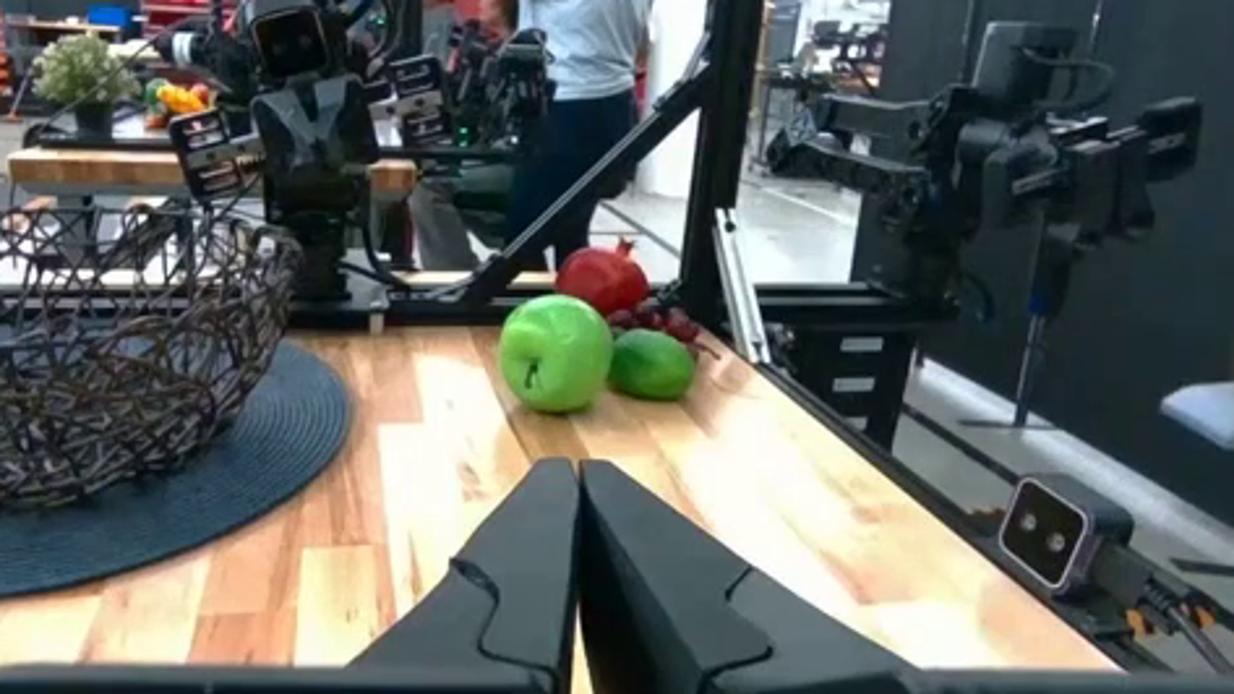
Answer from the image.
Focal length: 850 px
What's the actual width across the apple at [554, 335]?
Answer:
Around 7.7cm.
